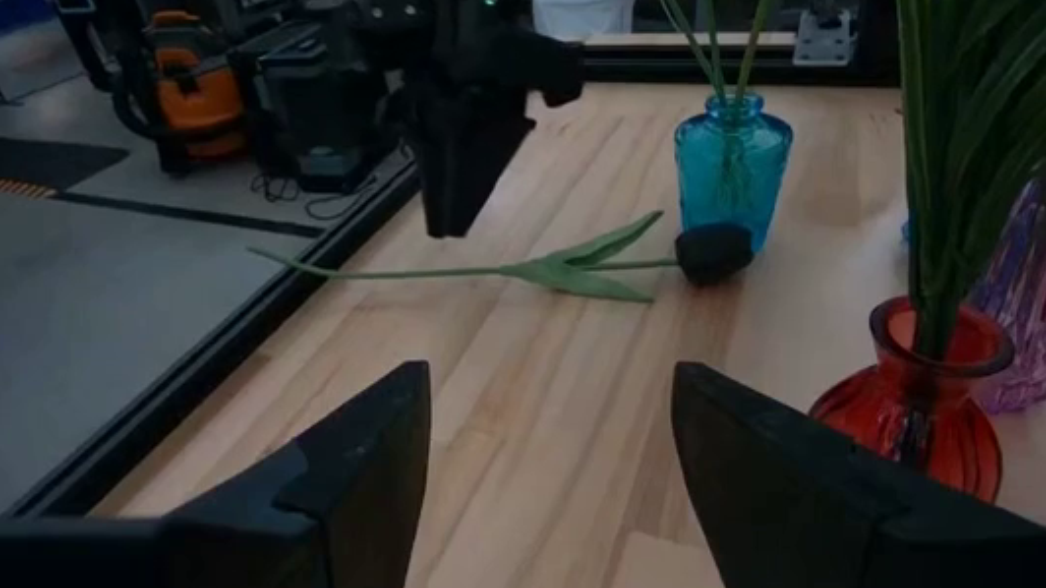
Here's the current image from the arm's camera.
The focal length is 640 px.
Should a gripper that must stay clear of the teal vase at [732, 142] avoid moving left from the leaf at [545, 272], as seen by the camera? Answer: No
If the leaf tows the red vase at [903, 406] behind it, which way is the pair heading in the image, left or right? Answer: Left
If a second camera were placed far out along the first camera's view direction, facing back at it, which object would it see as more distant, the leaf or the red vase at [903, 406]? Answer: The red vase
Would the test x > width / 2 evaluate to true for the teal vase at [732, 142]? Answer: Yes
If depth is the z coordinate along the optical axis, pointing away from the lens, is the depth of the leaf higher than that of the red vase at [903, 406]? Answer: Yes
